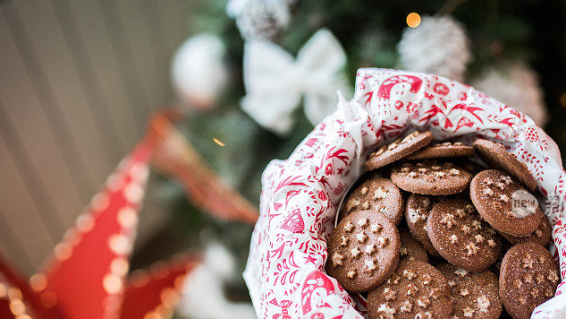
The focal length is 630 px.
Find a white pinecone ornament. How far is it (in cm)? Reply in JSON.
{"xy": [515, 89], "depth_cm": 47.1}
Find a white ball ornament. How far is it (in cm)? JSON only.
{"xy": [200, 71], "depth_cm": 54.3}
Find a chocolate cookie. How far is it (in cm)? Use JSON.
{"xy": [411, 303], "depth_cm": 35.9}
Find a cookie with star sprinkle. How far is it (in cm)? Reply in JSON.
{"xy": [527, 280], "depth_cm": 35.7}
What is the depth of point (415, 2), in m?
0.536
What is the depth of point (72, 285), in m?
0.515
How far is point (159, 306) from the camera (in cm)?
57.8
